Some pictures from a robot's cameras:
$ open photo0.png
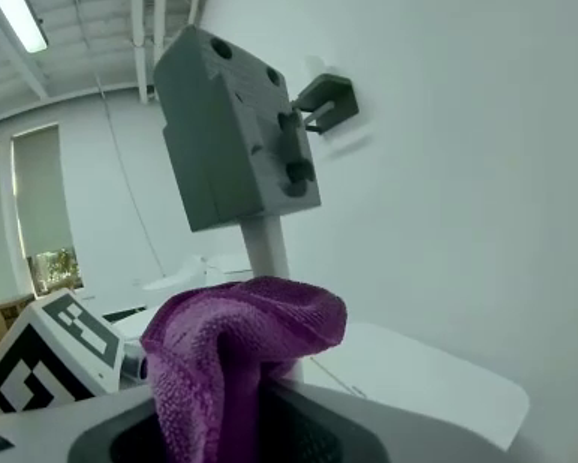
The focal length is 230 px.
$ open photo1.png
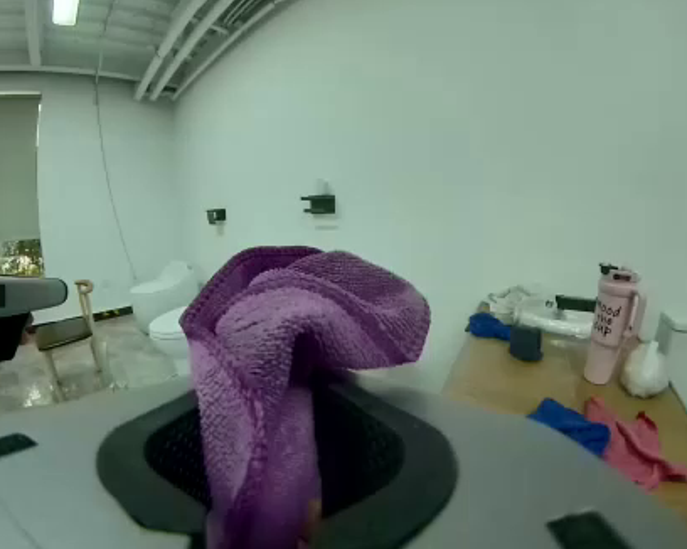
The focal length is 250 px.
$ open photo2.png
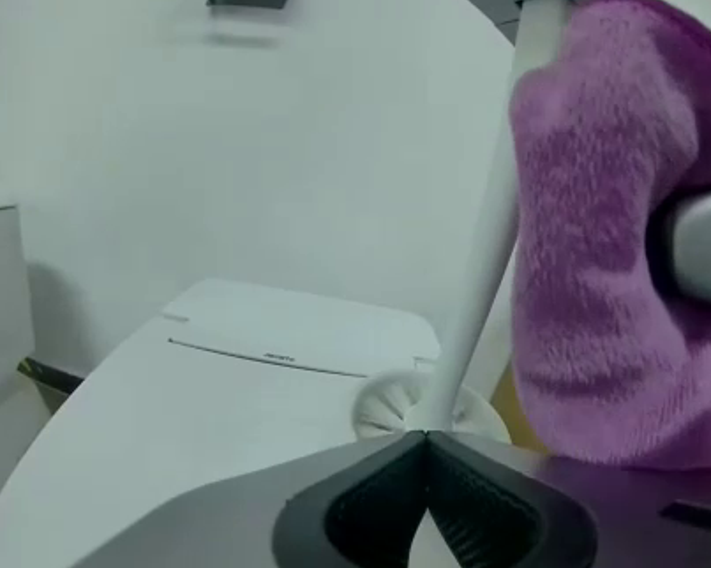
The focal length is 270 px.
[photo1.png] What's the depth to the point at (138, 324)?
approximately 1.781 metres
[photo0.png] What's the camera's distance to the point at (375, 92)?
approximately 0.522 metres
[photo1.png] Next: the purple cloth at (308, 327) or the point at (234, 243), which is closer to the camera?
the purple cloth at (308, 327)
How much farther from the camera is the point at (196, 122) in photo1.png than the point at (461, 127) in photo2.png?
1.531 metres
